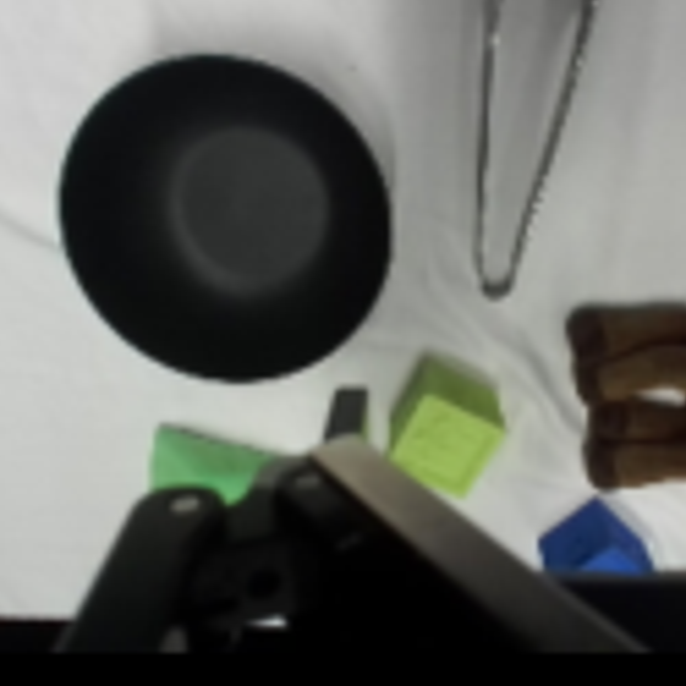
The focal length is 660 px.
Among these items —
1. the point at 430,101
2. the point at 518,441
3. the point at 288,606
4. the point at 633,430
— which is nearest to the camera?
the point at 288,606

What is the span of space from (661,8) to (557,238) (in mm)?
140

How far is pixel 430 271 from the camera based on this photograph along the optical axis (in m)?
0.42

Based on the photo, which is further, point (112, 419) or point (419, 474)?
point (112, 419)

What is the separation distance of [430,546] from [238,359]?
32.6 centimetres

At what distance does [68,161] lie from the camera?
358 millimetres

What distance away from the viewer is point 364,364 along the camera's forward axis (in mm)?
446

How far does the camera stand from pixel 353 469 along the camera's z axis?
10.4cm

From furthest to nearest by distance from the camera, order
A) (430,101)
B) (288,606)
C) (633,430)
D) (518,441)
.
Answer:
(518,441)
(633,430)
(430,101)
(288,606)

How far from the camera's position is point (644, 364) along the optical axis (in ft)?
1.26

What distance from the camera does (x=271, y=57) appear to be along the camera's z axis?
0.38 m

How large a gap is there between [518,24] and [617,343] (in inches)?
7.73

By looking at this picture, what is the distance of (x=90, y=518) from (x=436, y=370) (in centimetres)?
28.5

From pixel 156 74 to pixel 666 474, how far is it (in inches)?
14.90

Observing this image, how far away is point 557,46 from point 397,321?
190 mm

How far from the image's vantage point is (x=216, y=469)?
18.22 inches

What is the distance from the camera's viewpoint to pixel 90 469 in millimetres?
503

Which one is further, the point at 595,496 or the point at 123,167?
the point at 595,496

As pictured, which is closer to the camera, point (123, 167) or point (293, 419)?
point (123, 167)

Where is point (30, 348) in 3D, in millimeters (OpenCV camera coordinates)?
(-208, 3, 472)

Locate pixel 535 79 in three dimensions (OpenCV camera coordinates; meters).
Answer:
(0.110, -0.152, 0.366)

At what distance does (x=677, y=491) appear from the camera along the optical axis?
0.45 meters

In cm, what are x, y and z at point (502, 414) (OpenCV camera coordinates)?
(10.9, 4.9, 44.7)
